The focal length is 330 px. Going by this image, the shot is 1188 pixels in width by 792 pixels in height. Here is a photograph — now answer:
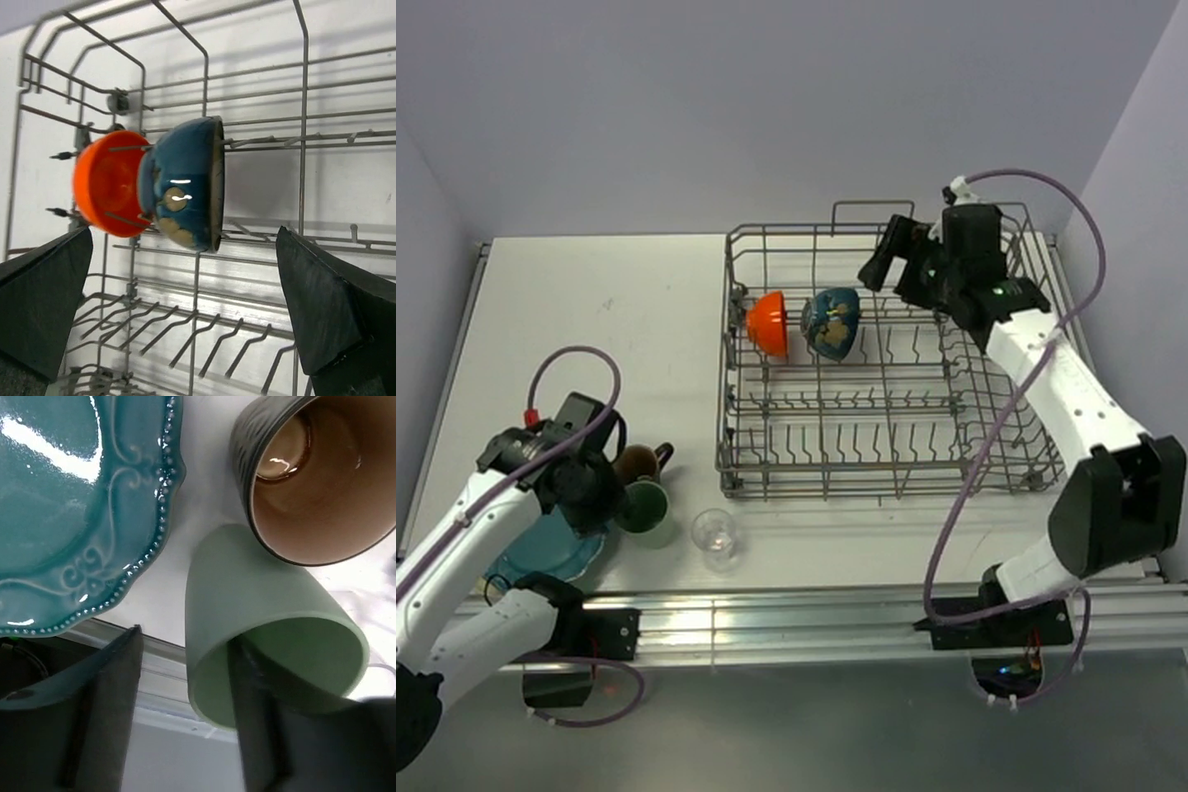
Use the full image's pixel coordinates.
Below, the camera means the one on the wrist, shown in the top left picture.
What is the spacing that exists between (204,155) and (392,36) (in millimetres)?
217

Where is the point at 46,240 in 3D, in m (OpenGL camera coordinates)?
(-0.250, -0.070, -0.526)

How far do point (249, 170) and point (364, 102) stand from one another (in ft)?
0.428

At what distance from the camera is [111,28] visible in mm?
476

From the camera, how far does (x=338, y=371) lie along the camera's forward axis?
0.086m

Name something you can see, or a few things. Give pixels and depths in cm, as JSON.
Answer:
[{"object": "orange bowl", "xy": [100, 187], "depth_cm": 32.5}]

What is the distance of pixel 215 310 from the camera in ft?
1.242

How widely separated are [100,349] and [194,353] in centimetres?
14.7

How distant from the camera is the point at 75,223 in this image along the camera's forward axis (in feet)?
1.268

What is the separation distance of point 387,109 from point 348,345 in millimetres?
280

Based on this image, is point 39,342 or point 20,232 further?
point 20,232

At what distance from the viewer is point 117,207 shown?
1.122ft

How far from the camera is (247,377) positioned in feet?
1.171

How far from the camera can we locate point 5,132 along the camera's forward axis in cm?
59.1

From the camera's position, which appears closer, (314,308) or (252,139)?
(314,308)

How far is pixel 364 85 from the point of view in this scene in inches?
12.11

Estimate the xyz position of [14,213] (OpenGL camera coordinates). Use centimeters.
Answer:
(-32.6, -2.7, -56.8)

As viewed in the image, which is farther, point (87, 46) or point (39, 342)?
point (87, 46)
